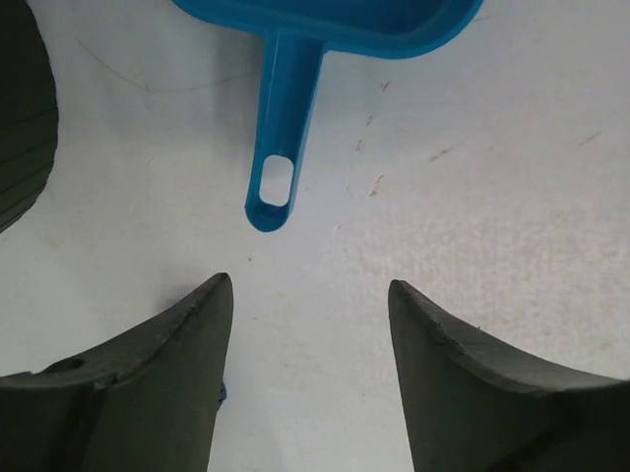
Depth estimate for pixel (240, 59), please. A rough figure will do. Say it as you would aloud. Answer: One hundred seventy-three millimetres.
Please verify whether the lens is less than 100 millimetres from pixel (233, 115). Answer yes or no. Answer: No.
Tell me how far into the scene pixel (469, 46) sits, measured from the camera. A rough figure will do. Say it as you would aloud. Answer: One hundred sixty-two millimetres.
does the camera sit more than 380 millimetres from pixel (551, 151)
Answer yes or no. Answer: No.
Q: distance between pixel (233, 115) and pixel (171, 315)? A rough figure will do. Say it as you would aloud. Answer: One hundred seven millimetres.
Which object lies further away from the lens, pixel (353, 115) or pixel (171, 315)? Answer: Pixel (353, 115).
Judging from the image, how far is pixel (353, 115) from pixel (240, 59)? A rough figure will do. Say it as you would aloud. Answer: Fifty-two millimetres.
